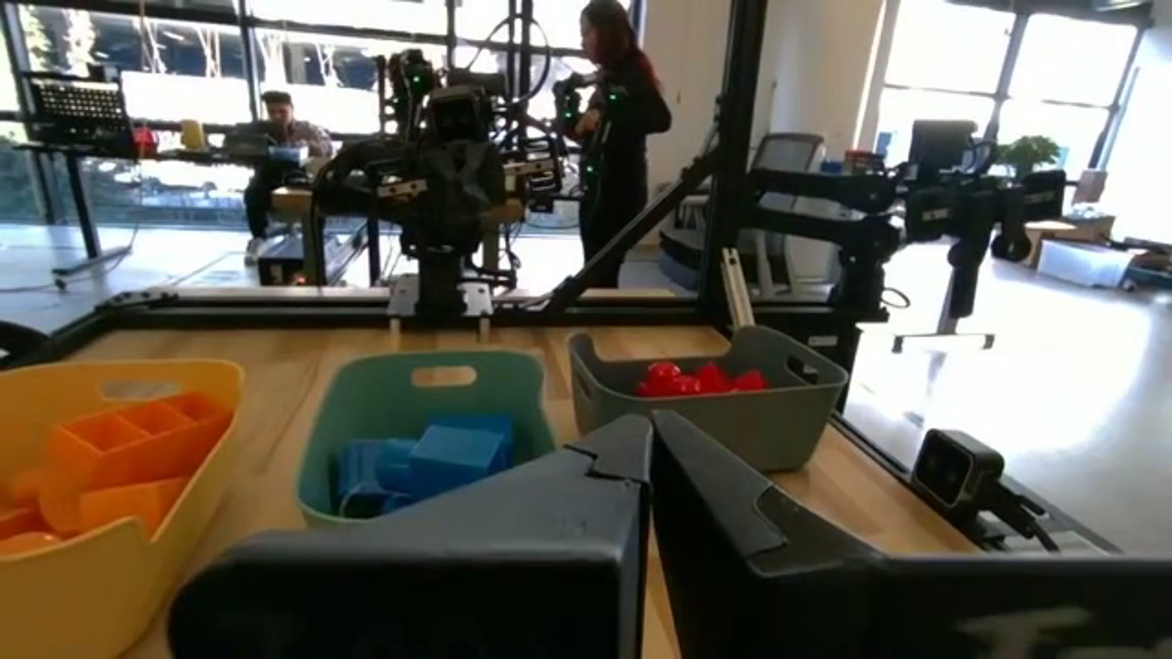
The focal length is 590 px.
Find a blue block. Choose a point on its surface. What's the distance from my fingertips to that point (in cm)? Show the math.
Where the fingertips would meet: at (646, 438), depth ≈ 11.0 cm
Blue block: at (453, 456), depth ≈ 33.5 cm
Forward = object depth - fingertip depth = 33.5 - 11.0 = 22.5 cm
Right of the fingertips ≈ -8.9 cm
Down from the fingertips ≈ 5.0 cm
Total distance = √(forward² + right² + down²) = √(22.5² + (-8.9)² + 5.0²) = 24.7 cm
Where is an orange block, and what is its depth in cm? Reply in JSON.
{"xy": [143, 502], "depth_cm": 31.4}
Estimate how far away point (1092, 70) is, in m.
4.35
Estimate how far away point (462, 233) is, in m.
0.71
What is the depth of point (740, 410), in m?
0.42
